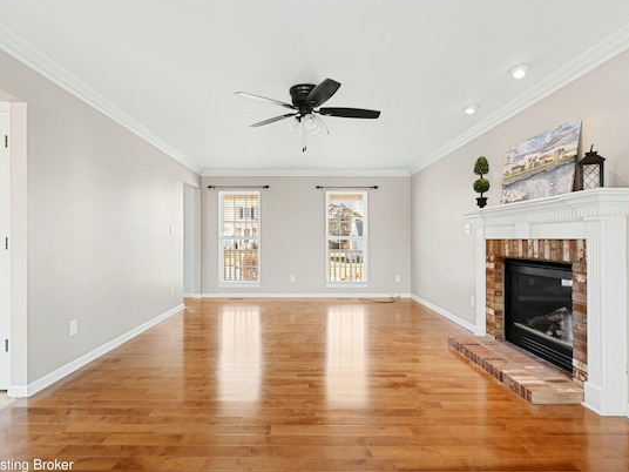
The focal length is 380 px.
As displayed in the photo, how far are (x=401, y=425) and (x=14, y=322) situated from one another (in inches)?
112

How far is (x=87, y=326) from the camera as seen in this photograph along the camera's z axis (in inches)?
143

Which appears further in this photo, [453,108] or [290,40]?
[453,108]

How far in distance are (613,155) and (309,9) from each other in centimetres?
226

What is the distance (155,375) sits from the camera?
3.33m

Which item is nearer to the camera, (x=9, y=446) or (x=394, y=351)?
(x=9, y=446)

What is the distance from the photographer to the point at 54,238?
10.4 ft

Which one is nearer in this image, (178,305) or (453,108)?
(453,108)

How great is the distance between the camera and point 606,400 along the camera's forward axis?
8.24 feet

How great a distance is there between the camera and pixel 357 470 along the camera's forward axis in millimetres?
1957

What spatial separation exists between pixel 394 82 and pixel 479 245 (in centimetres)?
211

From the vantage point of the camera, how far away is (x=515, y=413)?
2548 millimetres

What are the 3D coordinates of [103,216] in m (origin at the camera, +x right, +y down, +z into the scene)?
(-2.16, -0.20, 3.94)

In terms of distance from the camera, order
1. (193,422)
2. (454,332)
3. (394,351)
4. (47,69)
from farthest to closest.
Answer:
1. (454,332)
2. (394,351)
3. (47,69)
4. (193,422)

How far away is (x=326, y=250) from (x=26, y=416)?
556 centimetres

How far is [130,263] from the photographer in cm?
452

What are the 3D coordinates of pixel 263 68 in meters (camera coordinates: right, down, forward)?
(-0.40, -1.32, 3.02)

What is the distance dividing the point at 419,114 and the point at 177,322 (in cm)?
420

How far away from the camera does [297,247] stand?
7597 millimetres

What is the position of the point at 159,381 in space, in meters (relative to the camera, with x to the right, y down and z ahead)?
(-1.30, 1.21, 3.20)

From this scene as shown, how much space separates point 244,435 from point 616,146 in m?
3.09

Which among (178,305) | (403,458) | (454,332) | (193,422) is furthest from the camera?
(178,305)

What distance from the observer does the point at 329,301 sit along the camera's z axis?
7.13 meters
